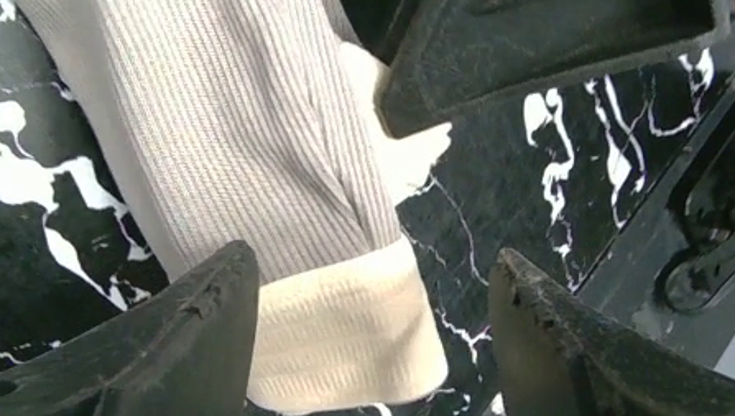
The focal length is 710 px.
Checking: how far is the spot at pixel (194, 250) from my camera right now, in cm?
16 centimeters

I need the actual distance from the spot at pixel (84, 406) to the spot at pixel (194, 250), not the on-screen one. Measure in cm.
9 centimeters

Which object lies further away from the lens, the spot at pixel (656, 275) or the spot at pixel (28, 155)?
The spot at pixel (656, 275)

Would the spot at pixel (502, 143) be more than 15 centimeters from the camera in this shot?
Yep

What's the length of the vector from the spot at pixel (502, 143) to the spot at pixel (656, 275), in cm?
13 centimeters

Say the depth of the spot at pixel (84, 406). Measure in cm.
7 centimeters

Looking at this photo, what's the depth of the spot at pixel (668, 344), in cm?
35 centimeters

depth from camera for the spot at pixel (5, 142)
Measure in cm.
15 centimeters

